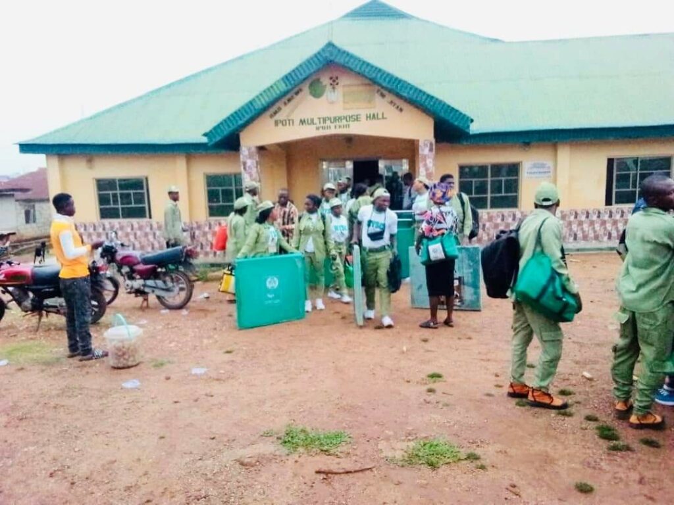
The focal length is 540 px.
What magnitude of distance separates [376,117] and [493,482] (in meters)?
8.33

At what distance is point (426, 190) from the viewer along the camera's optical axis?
332 inches

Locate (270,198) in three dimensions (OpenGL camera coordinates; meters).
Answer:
(-1.56, 1.27, -12.71)

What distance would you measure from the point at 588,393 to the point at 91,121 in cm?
1290

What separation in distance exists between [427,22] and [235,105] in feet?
25.6

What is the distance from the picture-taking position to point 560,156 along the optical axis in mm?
11969

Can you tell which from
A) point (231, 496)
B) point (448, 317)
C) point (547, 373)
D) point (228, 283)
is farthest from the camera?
point (228, 283)

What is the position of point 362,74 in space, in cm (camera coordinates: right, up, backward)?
(49, 333, -1016)

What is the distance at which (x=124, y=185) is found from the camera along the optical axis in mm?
12938

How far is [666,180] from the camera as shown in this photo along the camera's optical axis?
12.3 ft

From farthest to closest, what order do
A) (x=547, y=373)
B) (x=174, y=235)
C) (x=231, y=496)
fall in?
(x=174, y=235), (x=547, y=373), (x=231, y=496)

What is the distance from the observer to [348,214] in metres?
8.83

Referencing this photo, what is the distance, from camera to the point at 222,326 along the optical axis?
24.1 ft

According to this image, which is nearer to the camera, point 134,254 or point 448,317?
point 448,317

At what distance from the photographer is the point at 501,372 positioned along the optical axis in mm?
5207

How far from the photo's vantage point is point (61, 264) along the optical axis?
5.71 meters

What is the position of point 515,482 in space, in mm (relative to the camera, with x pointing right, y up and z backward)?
(1097, -1421, -3346)

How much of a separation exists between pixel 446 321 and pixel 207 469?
398 centimetres

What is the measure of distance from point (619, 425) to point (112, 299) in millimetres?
7003

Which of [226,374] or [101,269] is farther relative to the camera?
[101,269]

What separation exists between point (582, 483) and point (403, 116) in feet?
27.3

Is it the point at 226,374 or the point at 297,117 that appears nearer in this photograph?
the point at 226,374

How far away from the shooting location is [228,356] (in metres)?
6.06
